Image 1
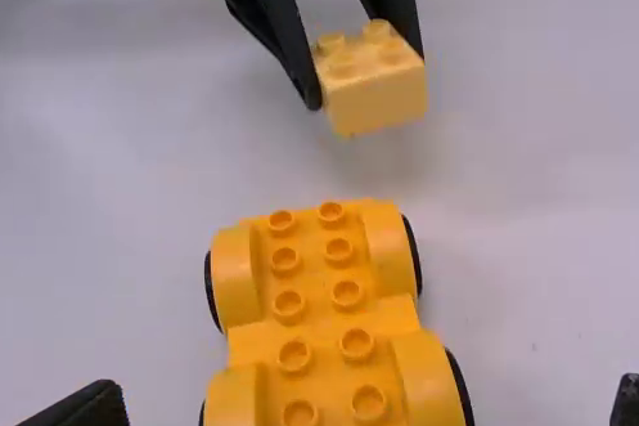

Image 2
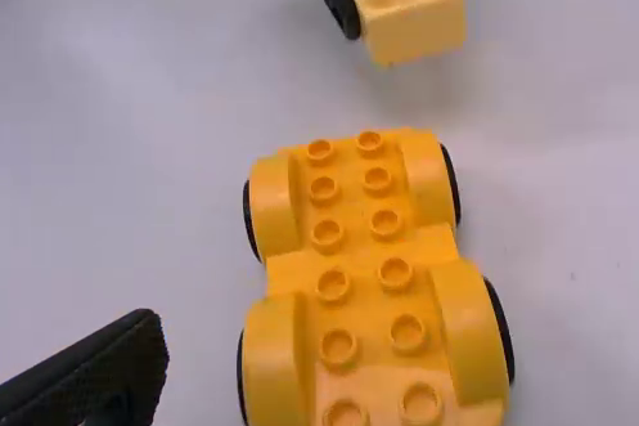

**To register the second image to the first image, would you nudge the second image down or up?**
down

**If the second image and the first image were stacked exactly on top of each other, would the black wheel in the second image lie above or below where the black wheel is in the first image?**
above

